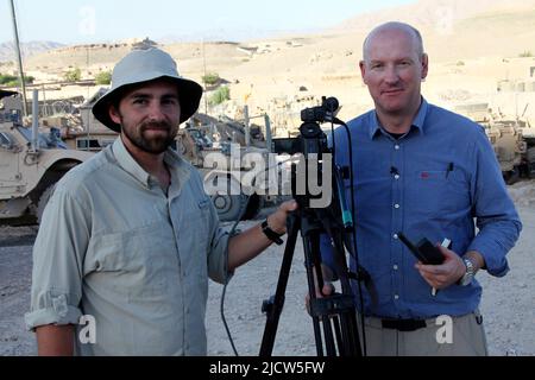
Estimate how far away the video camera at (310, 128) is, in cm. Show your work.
Edges: (278, 154), (335, 97)
True size ~ 24.6 cm
Size in pixels = sqrt((335 - 278)**2 + (154 - 97)**2) = 81 px
Focal length ~ 740 px
Distance from the camera = focal length * true size / size in pixels = 740 * 24.6 / 81 = 224.7 cm
